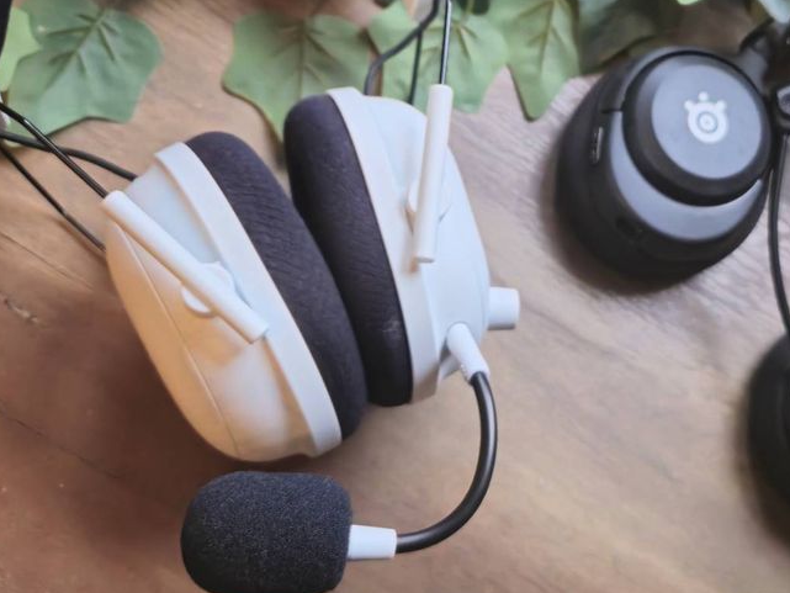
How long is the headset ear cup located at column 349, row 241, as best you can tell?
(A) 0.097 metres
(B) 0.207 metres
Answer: A
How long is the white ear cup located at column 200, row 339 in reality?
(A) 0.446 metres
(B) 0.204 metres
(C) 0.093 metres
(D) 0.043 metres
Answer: C
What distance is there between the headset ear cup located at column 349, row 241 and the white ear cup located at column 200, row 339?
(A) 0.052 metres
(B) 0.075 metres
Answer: A
